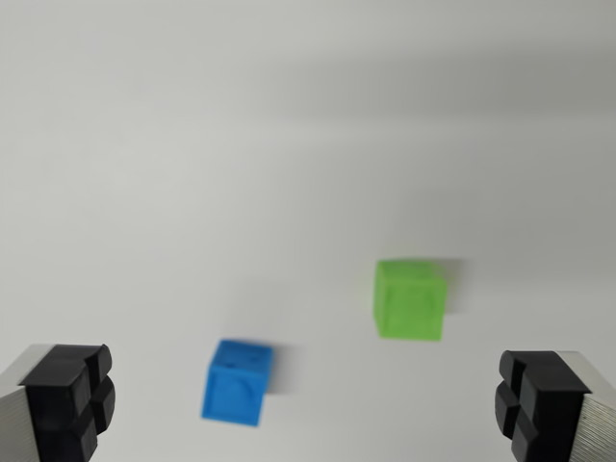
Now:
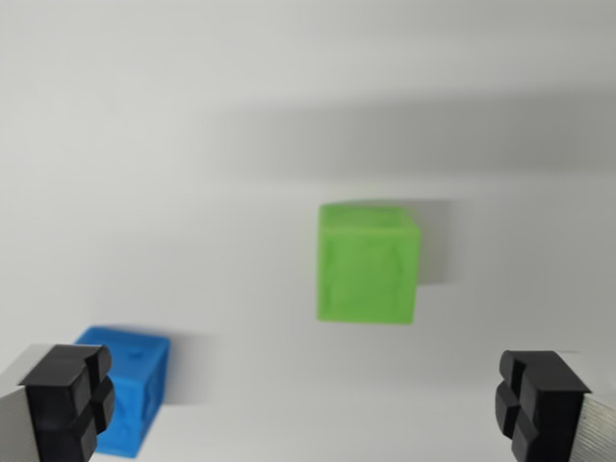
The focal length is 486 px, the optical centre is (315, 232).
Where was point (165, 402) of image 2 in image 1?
[267, 392]
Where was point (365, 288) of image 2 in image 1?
[410, 317]
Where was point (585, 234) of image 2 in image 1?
[553, 282]
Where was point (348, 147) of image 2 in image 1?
[398, 225]
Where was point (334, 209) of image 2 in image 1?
[388, 265]
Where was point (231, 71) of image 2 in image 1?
[325, 178]
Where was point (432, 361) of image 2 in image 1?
[451, 366]
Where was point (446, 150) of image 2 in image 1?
[461, 228]
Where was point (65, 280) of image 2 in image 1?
[208, 308]
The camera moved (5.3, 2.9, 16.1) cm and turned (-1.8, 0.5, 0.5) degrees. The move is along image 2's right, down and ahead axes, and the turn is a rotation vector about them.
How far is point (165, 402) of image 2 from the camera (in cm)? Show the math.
Match in image 1: (267, 392)
Lens distortion: small
Without the rotation = (267, 392) rotated by (1.8, -0.5, -0.5) degrees = (265, 376)
Parallax in x = 265 - 165 = 100 px
Pixels from centre = 265 - 315 = -50 px
Depth = (focal length * move right - pixels from centre * move ahead) / parallax = (486 * 5.3 - (-50) * 16.1) / 100 = (2575.8 - (-805)) / 100 = 3380.8 / 100 = 33.8 cm
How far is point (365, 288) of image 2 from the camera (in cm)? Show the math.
Match in image 1: (410, 317)
Lens distortion: small
Without the rotation = (410, 317) rotated by (1.8, -0.5, -0.5) degrees = (406, 300)
Parallax in x = 406 - 365 = 41 px
Pixels from centre = 406 - 315 = 91 px
Depth = (focal length * move right - pixels from centre * move ahead) / parallax = (486 * 5.3 - 91 * 16.1) / 41 = (2575.8 - 1465.1) / 41 = 1110.7 / 41 = 27.1 cm
